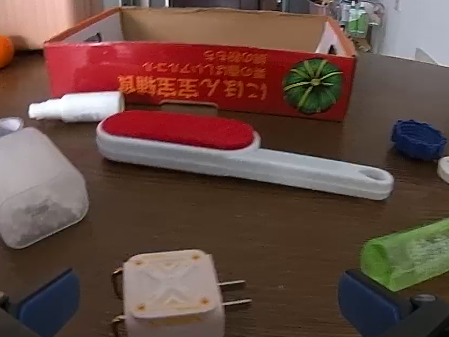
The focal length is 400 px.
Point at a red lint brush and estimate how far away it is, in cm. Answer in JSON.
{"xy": [220, 147], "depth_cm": 28.8}
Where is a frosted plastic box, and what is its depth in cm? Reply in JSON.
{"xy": [27, 187], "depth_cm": 22.6}
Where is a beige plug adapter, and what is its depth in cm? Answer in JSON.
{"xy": [171, 300], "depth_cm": 16.6}
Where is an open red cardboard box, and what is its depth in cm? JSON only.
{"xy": [198, 80], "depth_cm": 38.7}
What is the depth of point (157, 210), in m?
0.27
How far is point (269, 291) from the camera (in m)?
0.21
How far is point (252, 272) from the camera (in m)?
0.22
